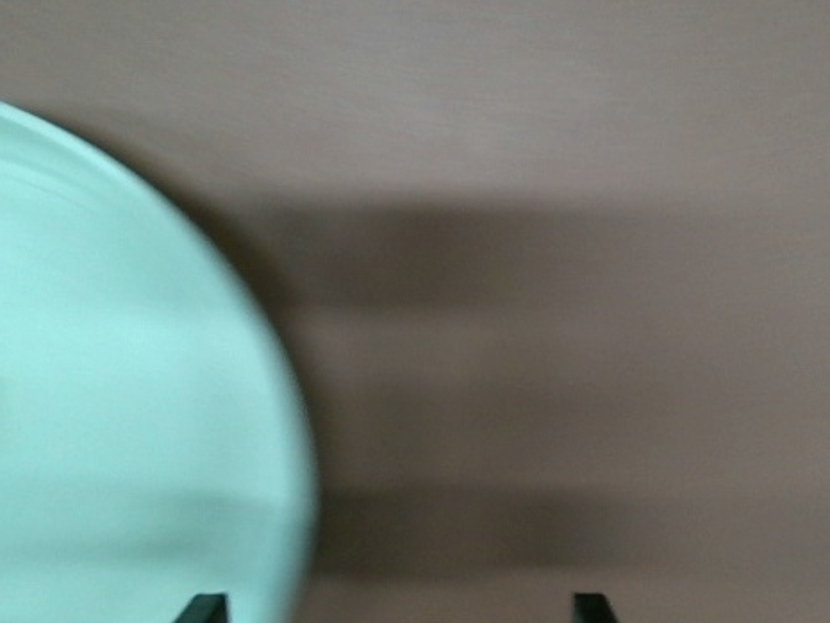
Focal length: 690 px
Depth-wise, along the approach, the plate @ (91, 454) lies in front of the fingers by 4.0 cm.
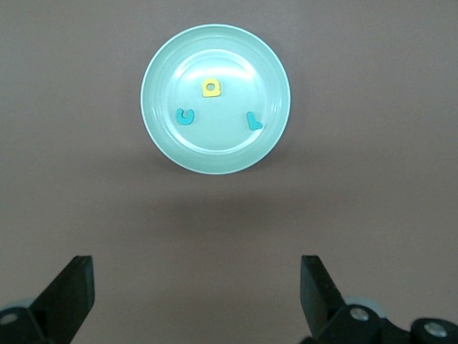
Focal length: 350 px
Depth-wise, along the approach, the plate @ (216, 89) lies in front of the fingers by 32.5 cm.
